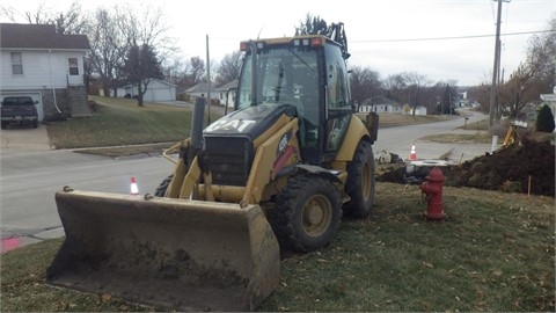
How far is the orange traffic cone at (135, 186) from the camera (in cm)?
760.5
